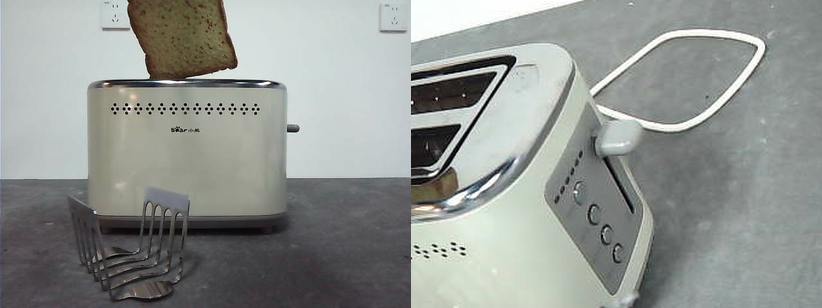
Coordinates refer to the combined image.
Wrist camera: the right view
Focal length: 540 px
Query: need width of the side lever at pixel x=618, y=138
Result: 2.9 centimetres
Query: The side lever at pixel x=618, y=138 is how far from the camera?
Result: 34.0 centimetres
